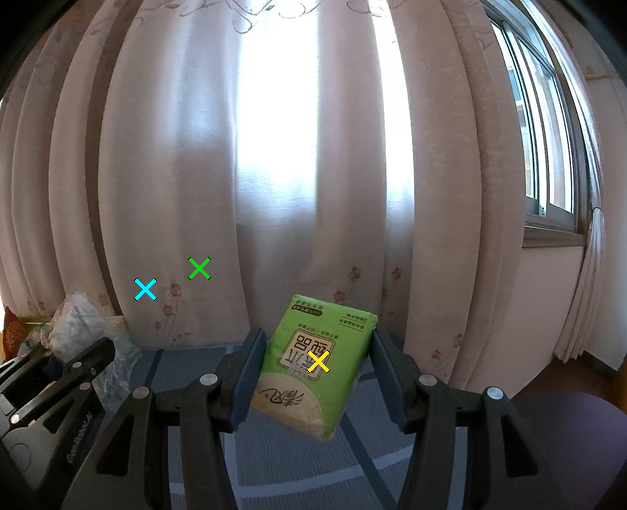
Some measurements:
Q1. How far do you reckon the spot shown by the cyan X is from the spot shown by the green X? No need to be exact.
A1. distance from the spot shown by the cyan X to the spot shown by the green X is roughly 9 centimetres

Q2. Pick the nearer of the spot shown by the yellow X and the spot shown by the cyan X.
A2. Between the spot shown by the yellow X and the spot shown by the cyan X, the lens is nearest to the spot shown by the yellow X.

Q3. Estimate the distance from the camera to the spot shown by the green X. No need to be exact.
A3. The distance between the lens and the spot shown by the green X is 27 centimetres.

